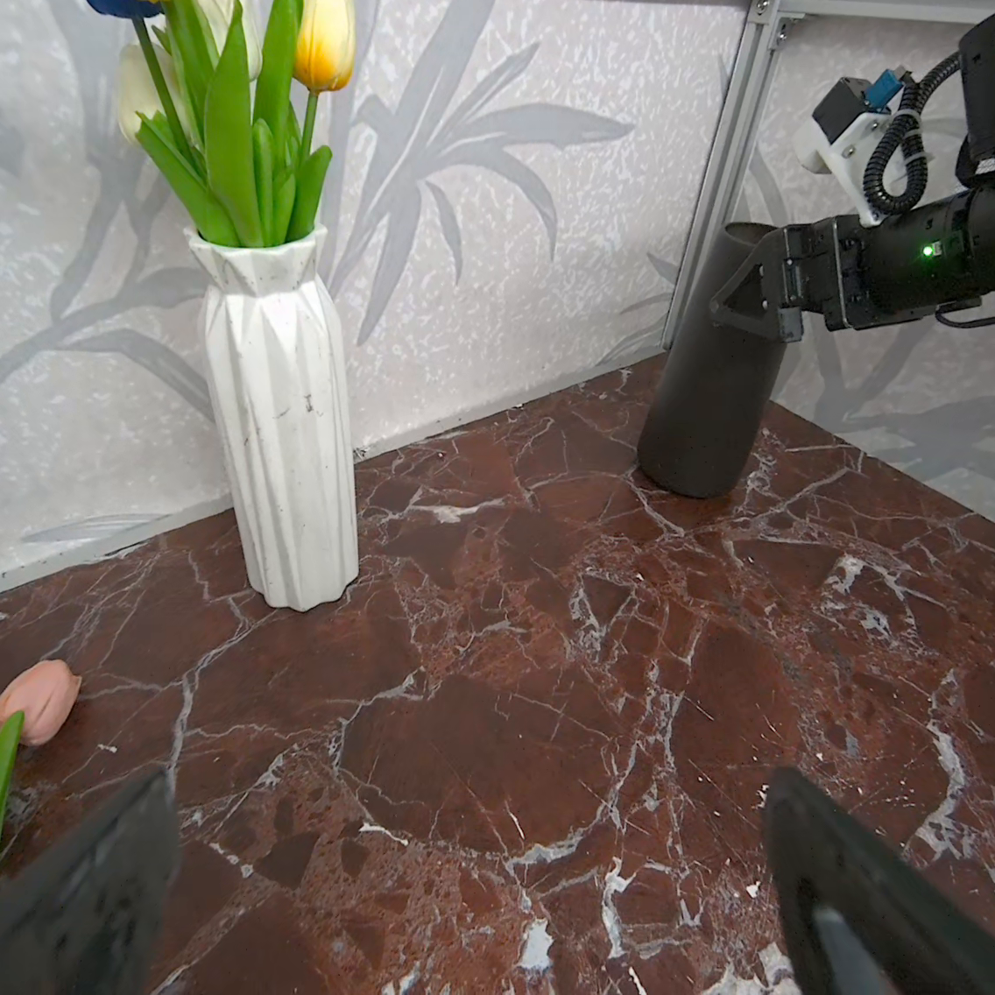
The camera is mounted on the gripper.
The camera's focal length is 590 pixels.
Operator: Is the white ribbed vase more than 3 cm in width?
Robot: yes
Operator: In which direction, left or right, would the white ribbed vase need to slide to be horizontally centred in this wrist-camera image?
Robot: right
